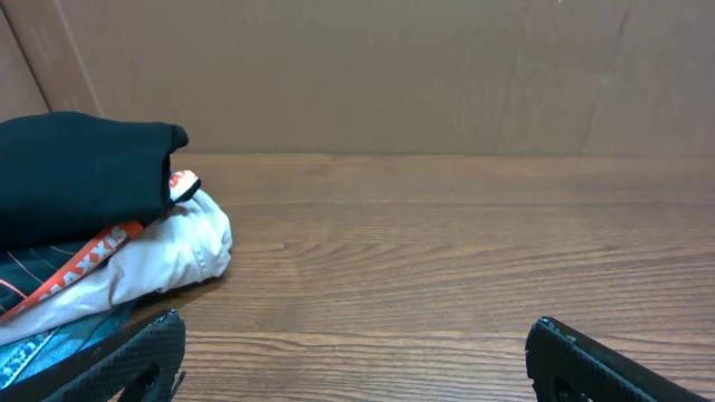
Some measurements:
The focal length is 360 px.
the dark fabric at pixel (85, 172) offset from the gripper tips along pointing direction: 15.2 cm.
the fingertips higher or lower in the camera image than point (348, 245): Lower.
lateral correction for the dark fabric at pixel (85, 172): 18.1 cm left.
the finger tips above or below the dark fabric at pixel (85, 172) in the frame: Below.
